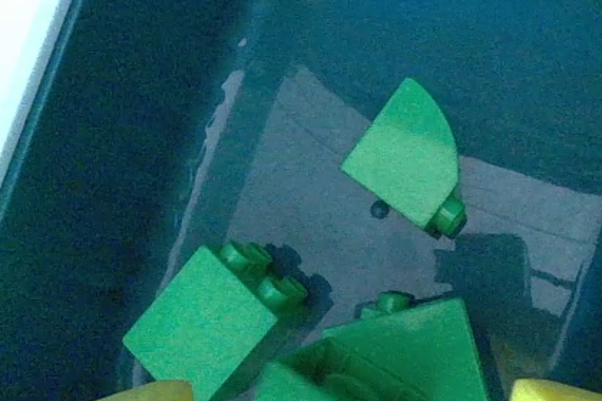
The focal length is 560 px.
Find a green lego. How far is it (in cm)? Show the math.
Pixel: (406, 156)
Opposite edges: (393, 206), (450, 129)
Size in pixels = √((450 − 393)² + (206 − 129)²) = 96 px
Actual size ≈ 2.5 cm
Distance from the camera = focal length × actual size ÷ size in pixels = 560 × 2.5 ÷ 96 = 14.6 cm
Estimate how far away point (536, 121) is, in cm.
17.3
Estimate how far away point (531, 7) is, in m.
0.177
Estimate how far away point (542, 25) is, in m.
0.175
